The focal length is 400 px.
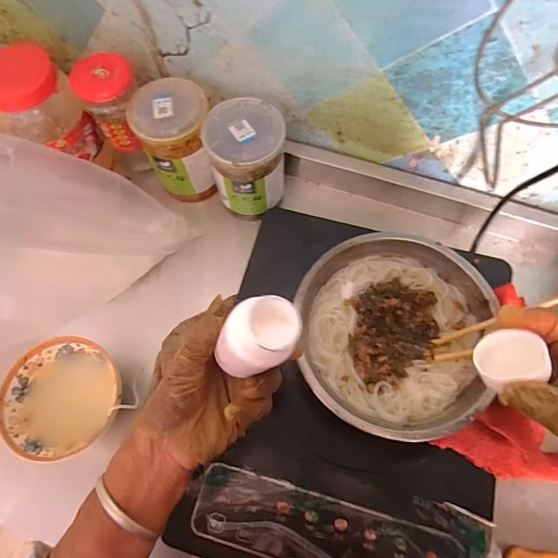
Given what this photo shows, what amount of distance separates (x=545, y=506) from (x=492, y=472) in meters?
0.076

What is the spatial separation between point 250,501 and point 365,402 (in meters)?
0.136

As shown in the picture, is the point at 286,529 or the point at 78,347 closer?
the point at 286,529

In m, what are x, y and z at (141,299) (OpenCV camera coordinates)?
(-0.168, 0.025, 0.492)

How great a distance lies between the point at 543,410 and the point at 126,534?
0.261m

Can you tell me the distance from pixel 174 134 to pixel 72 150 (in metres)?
0.134

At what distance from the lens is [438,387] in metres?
0.355

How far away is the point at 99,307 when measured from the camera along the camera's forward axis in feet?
1.514

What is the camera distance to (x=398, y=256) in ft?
1.328

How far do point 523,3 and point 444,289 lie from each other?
232 millimetres

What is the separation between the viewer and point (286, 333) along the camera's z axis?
0.228m

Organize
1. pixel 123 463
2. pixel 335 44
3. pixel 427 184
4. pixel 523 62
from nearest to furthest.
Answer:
pixel 123 463 → pixel 523 62 → pixel 335 44 → pixel 427 184

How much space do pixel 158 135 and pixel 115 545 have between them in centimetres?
36.3

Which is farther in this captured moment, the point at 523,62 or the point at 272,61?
the point at 272,61

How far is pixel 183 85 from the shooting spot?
17.15 inches

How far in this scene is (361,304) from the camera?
38.4 centimetres

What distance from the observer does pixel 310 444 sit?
1.293 feet

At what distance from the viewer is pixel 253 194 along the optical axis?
1.523ft

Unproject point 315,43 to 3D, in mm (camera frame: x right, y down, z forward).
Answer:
(35, -225, 384)

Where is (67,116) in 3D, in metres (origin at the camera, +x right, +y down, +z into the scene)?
(-0.230, -0.177, 0.438)

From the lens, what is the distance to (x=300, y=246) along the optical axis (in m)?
0.448

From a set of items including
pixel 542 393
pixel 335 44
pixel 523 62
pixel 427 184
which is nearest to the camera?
pixel 542 393

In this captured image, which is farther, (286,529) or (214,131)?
(214,131)
